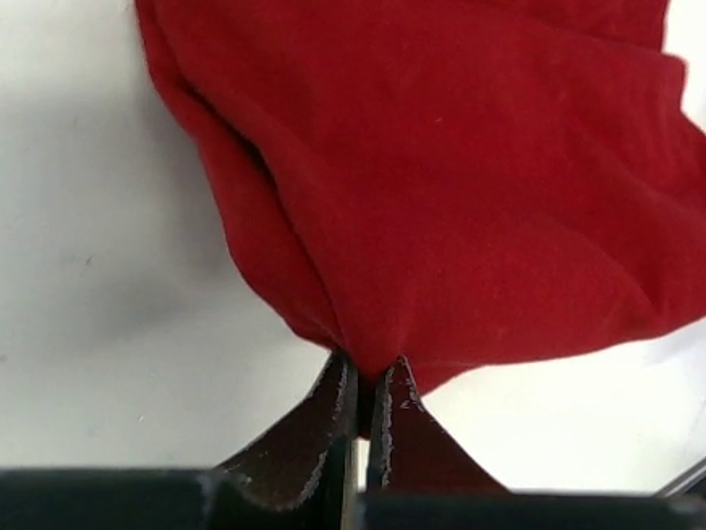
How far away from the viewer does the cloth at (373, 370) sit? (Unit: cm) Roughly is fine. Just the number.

13

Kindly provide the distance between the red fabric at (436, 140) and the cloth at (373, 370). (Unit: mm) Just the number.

119

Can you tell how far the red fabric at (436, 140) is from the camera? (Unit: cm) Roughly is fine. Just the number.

22

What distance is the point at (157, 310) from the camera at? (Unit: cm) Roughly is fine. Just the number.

21

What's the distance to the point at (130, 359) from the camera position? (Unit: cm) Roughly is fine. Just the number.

21

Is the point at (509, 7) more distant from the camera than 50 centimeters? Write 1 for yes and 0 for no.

0

